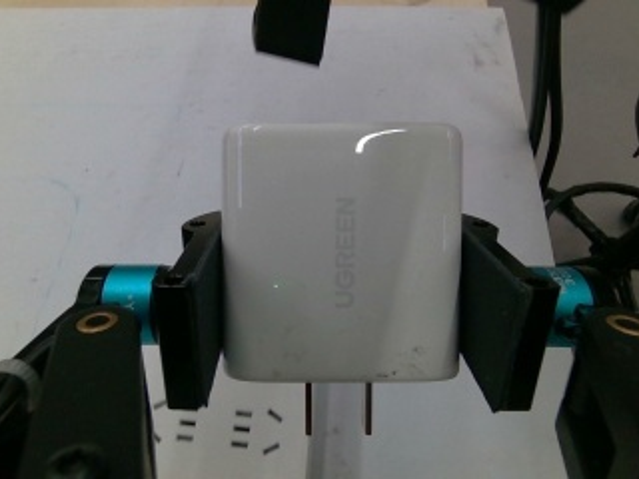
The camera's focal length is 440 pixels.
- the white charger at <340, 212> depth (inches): 2.9
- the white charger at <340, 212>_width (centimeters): 4.1
